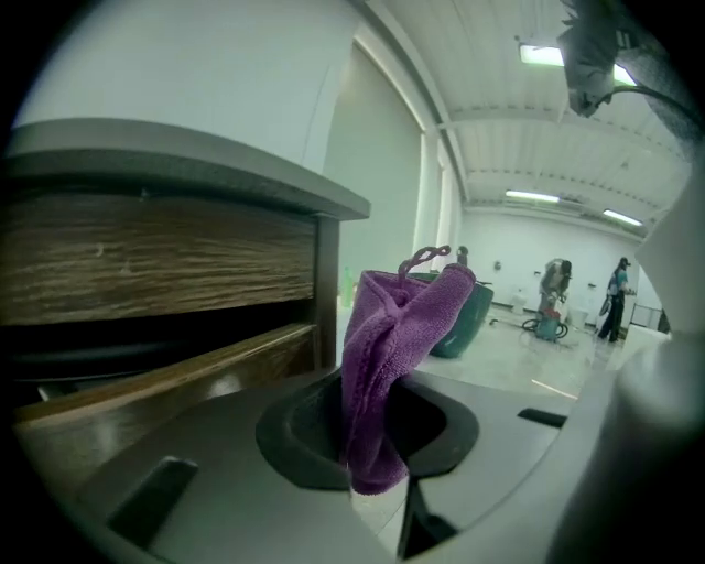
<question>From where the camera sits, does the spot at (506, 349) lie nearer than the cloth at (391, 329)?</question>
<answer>no</answer>
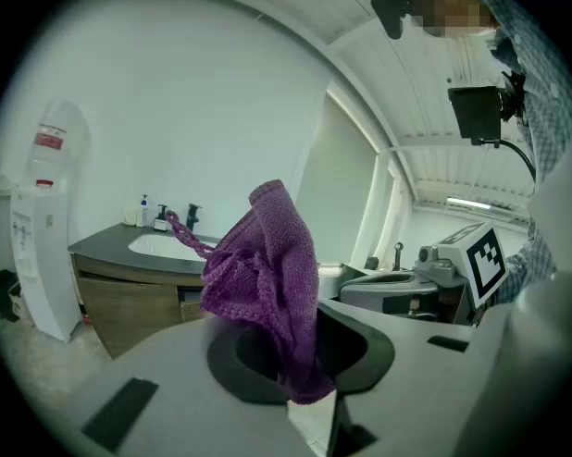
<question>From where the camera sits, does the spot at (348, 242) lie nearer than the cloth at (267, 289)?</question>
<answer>no</answer>
